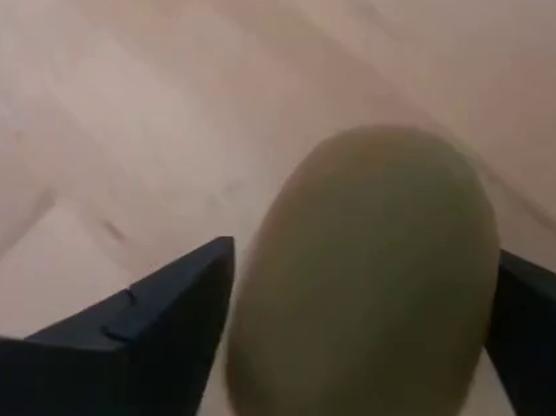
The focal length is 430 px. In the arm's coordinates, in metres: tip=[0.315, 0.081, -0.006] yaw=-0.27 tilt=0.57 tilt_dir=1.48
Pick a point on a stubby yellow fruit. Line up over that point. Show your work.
Stubby yellow fruit: pixel (365, 295)
Where the gripper would land: (357, 253)
Offset right in the image ≈ 0.001 m
Offset up in the image ≈ -0.009 m
Image right, in the arm's axes = (cos(yaw), sin(yaw)) = (cos(-0.27), sin(-0.27)) = (0.964, -0.267)
Image up, in the arm's axes = (-sin(yaw), cos(yaw)) = (0.267, 0.964)
Move = offset right * image right + offset up * image up = 0.001 * (0.964, -0.267) + (-0.009) * (0.267, 0.964) = (-0.001, -0.009) m
Goal = tip + move = (0.315, 0.081) + (-0.001, -0.009) = (0.314, 0.072) m
Length of the move = sqrt((-0.001)^2 + (-0.009)^2) = 0.009 m
Lined up already (within 0.02 m)? 0.009 < 0.02, so yes
